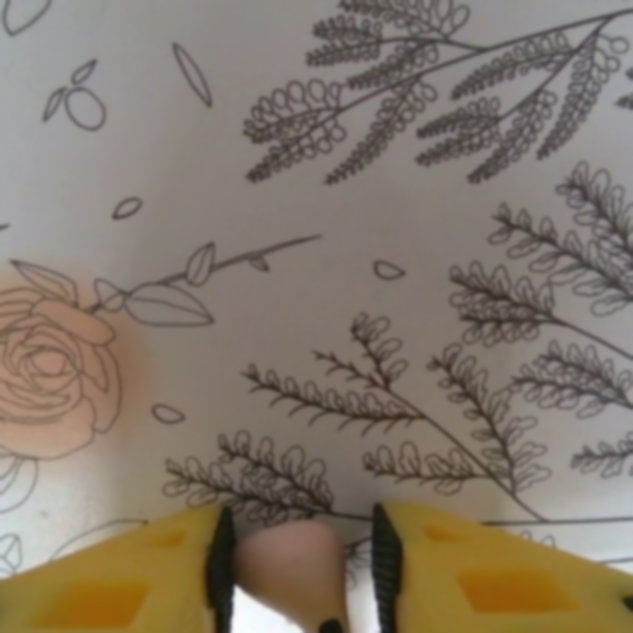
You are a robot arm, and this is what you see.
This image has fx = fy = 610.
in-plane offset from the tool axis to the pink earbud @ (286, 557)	Left: 0.3 cm, down: 0.1 cm
